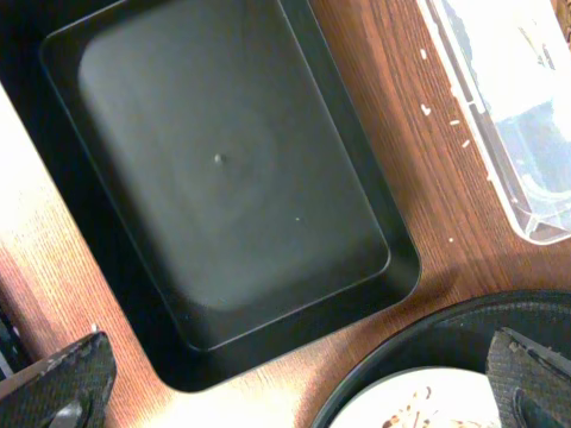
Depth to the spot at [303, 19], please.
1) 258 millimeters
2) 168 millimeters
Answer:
1
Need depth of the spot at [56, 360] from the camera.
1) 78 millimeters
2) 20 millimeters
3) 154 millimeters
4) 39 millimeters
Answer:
1
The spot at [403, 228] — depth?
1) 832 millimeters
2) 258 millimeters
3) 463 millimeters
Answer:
2
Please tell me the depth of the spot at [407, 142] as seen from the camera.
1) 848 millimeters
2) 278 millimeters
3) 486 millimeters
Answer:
2
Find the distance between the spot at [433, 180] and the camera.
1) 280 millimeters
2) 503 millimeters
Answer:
1
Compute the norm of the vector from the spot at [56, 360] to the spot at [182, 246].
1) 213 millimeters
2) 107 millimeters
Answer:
1
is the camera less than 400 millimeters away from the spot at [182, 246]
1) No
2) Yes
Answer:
2
